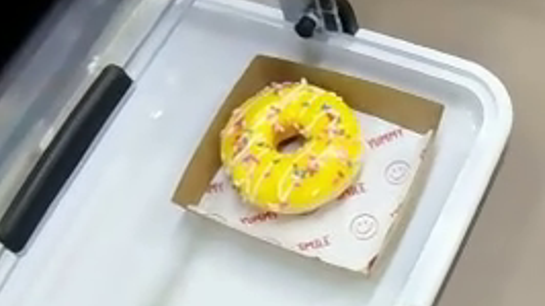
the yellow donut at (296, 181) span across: 0.091 metres
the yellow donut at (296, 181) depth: 0.461 metres
